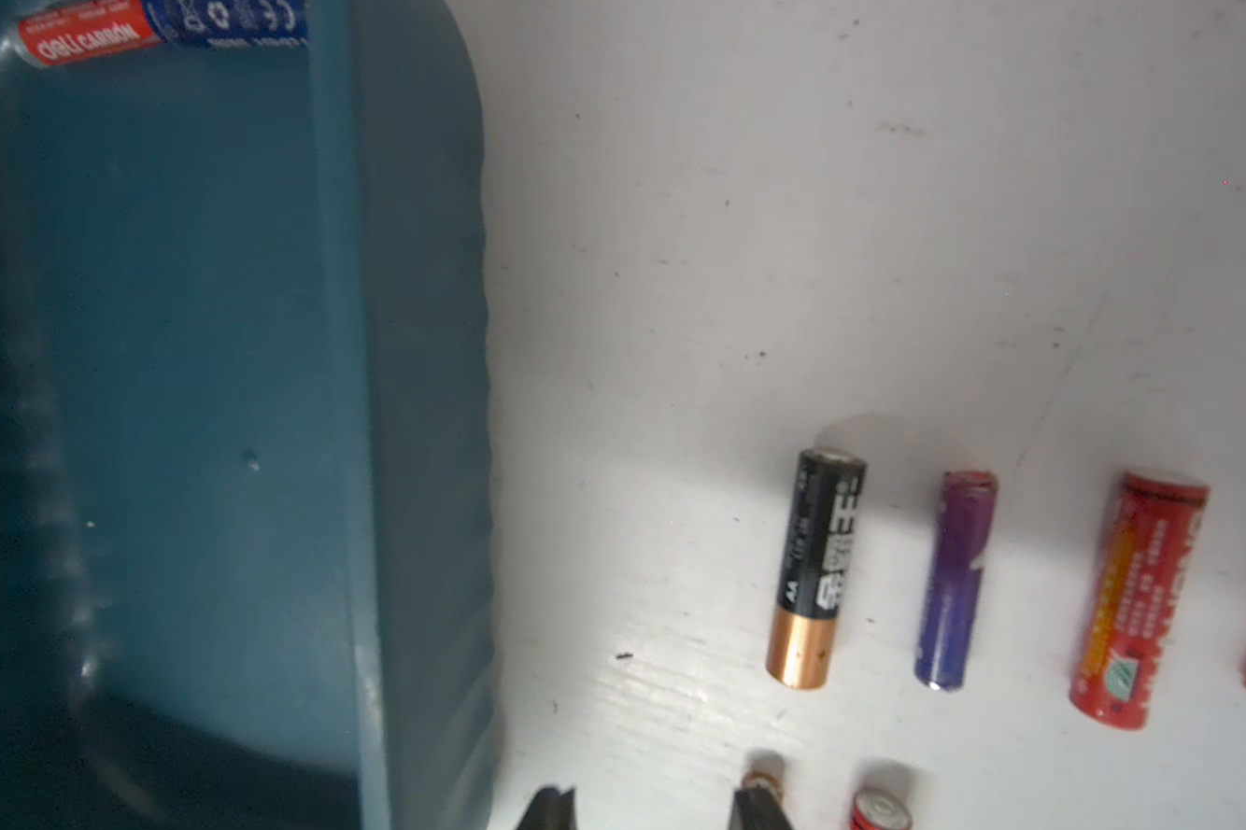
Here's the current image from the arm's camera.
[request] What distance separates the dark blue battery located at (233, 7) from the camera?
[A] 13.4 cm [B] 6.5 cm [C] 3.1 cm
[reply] [A] 13.4 cm
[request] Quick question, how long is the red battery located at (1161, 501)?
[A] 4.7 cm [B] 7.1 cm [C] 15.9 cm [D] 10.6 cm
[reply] [A] 4.7 cm
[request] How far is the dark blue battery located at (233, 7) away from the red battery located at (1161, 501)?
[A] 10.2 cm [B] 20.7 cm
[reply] [B] 20.7 cm
